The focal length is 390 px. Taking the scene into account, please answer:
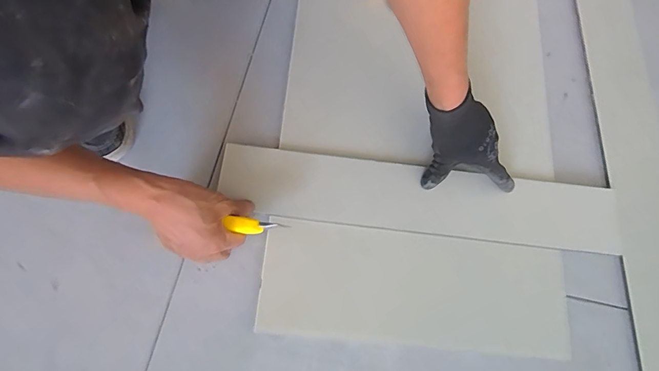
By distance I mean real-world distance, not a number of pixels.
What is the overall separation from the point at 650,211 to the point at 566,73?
0.745 feet

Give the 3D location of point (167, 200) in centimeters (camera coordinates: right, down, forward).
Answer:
(-16.1, 1.5, 38.9)

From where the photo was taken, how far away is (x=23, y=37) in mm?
190

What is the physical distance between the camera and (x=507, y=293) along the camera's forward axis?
18.97 inches

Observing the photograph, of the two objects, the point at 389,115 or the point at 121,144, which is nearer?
the point at 121,144

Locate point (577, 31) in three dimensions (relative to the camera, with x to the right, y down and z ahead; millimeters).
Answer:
(387, -240, 609)

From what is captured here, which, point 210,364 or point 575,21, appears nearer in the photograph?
point 210,364

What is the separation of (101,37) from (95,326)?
37.0 centimetres

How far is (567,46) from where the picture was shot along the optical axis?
60.2 cm

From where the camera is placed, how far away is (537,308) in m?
0.478

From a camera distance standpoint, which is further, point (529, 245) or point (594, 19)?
point (594, 19)

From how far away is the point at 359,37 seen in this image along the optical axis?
0.604 m

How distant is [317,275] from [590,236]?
35.2 cm

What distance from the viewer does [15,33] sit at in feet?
0.616

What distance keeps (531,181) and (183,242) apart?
17.49 inches

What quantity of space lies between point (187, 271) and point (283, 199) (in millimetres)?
147

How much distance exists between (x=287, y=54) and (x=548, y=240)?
17.15 inches

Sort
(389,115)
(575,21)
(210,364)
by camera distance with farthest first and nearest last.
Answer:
(575,21) → (389,115) → (210,364)

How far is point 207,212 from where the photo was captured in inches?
16.26

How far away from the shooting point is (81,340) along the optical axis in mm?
442

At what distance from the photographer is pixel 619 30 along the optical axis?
61.3 cm

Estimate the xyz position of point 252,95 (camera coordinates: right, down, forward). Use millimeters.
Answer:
(-110, -129, 558)

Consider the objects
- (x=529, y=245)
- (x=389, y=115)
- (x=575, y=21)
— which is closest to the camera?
(x=529, y=245)
